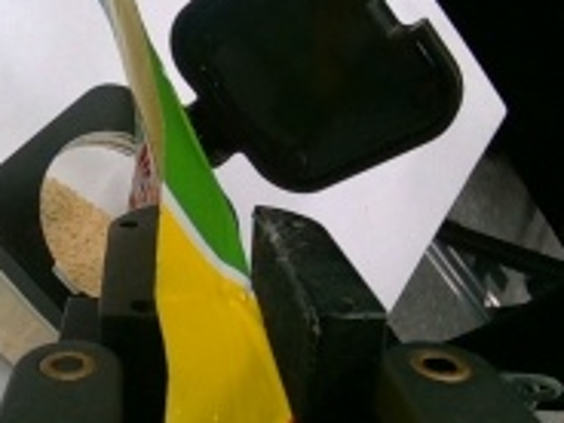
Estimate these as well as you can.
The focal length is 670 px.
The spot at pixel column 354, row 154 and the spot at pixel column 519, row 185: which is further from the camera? The spot at pixel column 519, row 185 lies farther out.
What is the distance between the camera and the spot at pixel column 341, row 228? Somewhere near 38.9 cm.
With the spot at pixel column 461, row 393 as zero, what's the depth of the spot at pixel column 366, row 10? It's 11.4 cm farther away.
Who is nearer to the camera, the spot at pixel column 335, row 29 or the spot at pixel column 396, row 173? The spot at pixel column 335, row 29 is in front.
